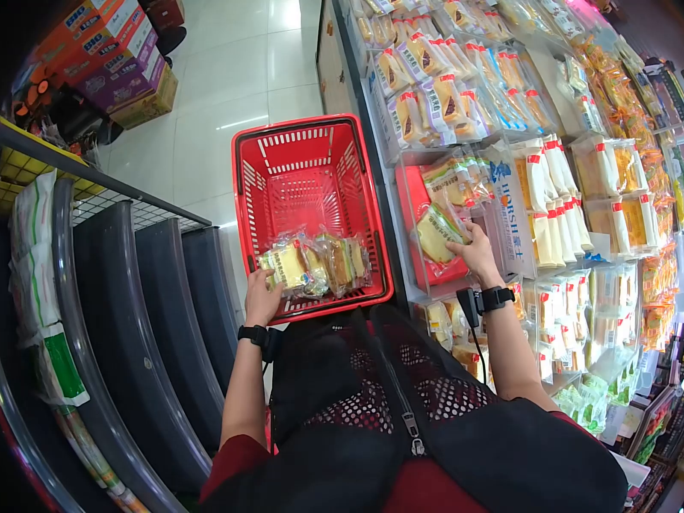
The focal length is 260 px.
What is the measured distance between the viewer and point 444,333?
1.552 feet

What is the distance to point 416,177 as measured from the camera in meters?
0.570

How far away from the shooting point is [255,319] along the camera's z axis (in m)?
0.460

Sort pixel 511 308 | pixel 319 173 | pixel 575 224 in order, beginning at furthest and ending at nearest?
pixel 319 173 > pixel 575 224 > pixel 511 308

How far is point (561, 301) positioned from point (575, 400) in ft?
0.948

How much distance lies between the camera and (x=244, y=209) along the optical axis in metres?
0.589

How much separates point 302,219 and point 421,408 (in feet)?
2.403

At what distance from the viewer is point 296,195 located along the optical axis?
853mm

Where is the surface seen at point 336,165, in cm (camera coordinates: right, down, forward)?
(-2.1, -29.7, 82.2)

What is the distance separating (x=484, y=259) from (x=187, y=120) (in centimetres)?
177.3

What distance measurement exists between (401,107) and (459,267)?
386 mm

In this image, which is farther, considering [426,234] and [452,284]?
[452,284]

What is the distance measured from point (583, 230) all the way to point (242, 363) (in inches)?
29.45

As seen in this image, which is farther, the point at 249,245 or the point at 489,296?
the point at 249,245

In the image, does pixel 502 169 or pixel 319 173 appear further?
pixel 319 173

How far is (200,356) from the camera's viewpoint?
0.812 meters

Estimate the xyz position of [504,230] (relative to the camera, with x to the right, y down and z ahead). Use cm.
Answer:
(34.8, -6.0, 48.9)

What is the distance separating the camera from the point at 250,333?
0.436 m

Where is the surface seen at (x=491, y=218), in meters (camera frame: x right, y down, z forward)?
(0.337, -0.090, 0.527)

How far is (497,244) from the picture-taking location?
1.727 ft

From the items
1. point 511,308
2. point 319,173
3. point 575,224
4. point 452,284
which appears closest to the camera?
point 511,308

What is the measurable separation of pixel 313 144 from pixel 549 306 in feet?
2.346

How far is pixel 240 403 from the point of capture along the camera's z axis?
13.79 inches
